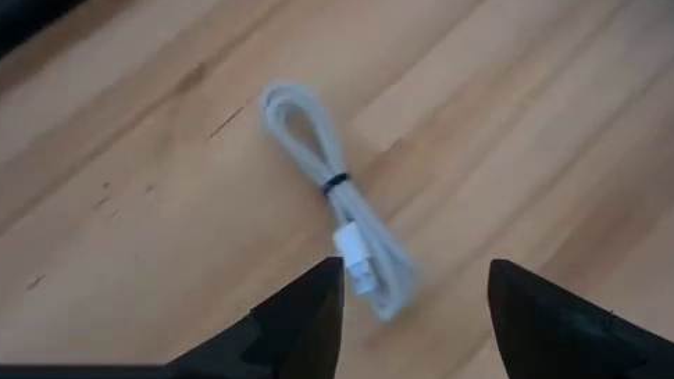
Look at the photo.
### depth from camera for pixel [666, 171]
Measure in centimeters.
21.6cm.

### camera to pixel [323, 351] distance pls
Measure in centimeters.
8.3cm.

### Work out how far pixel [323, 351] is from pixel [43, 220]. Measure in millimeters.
181mm.

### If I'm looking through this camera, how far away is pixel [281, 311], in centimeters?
7.6cm.

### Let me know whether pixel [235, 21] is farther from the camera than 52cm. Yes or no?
No.

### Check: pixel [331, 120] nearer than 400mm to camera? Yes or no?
Yes.

